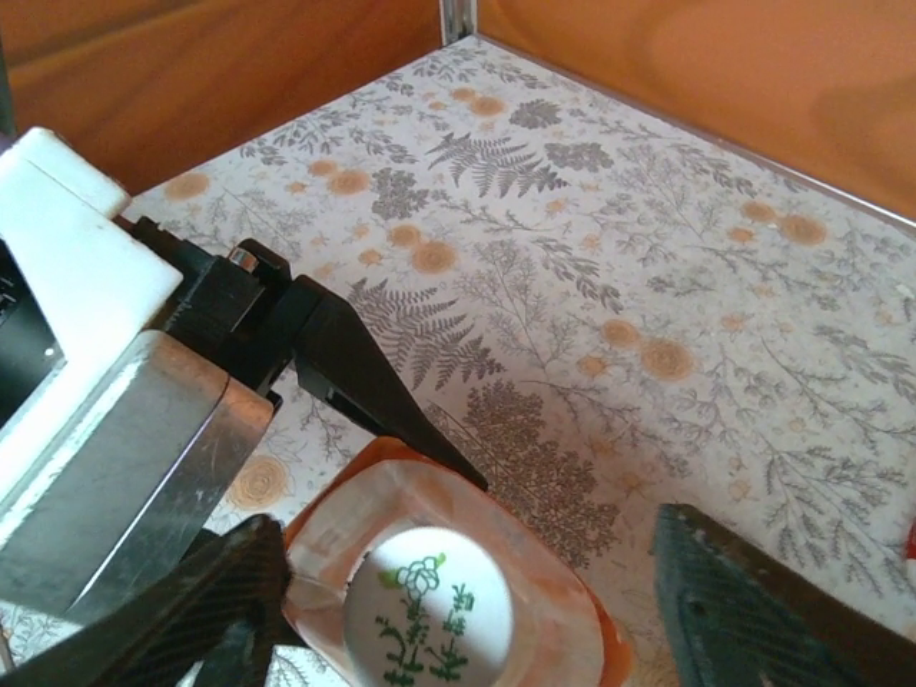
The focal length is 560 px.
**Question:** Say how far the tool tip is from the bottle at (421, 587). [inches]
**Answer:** 0.5 inches

